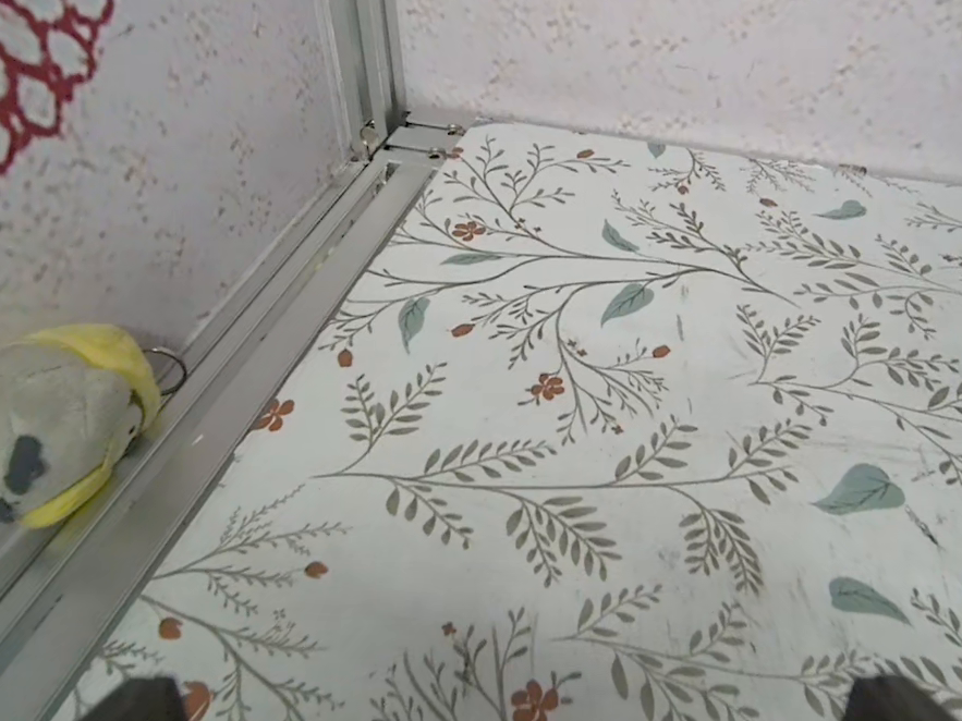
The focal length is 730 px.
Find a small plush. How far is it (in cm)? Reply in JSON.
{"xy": [36, 422], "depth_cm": 25.7}
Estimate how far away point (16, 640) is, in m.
0.230
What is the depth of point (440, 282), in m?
0.333
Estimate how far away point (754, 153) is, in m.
0.419
